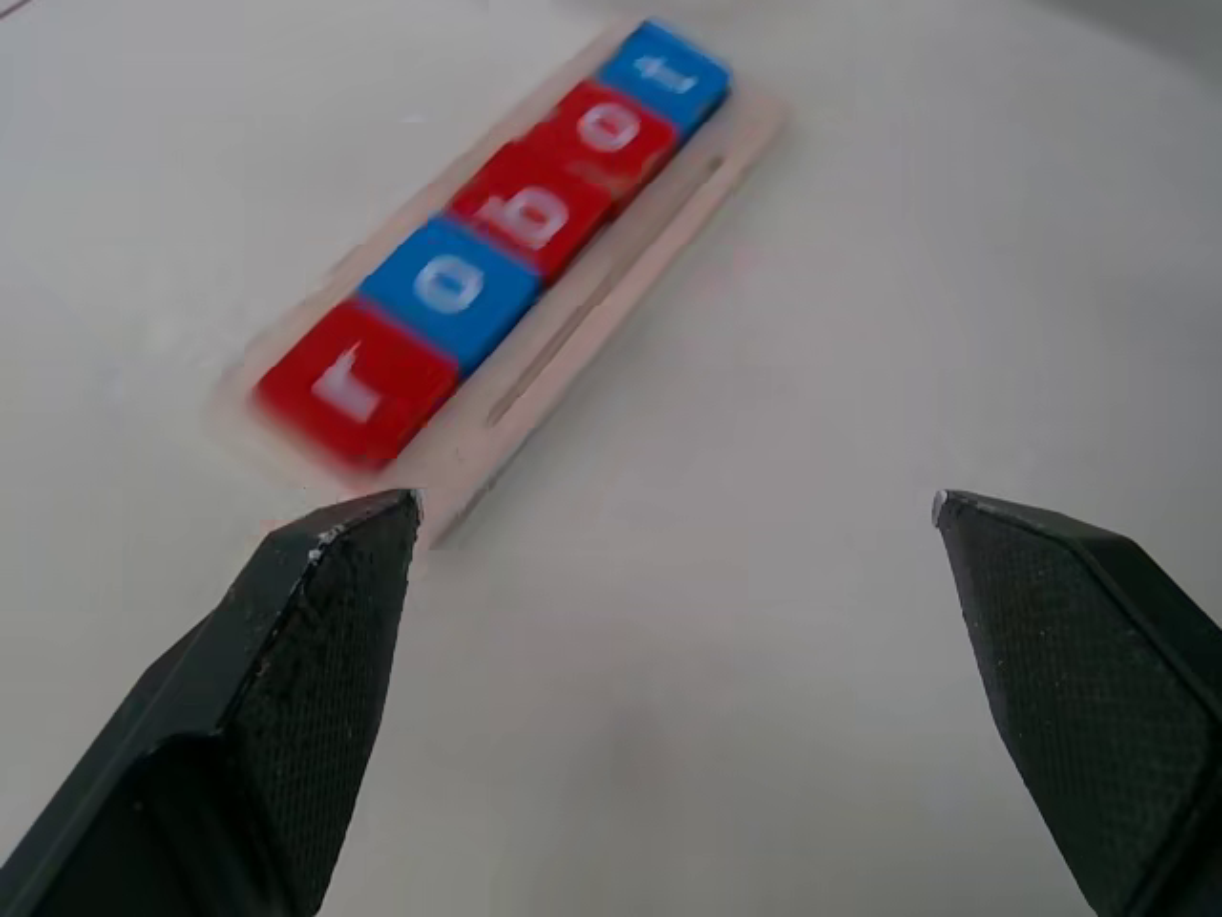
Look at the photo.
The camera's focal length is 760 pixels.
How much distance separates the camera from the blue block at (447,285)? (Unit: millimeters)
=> 175
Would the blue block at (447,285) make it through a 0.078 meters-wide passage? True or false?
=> True
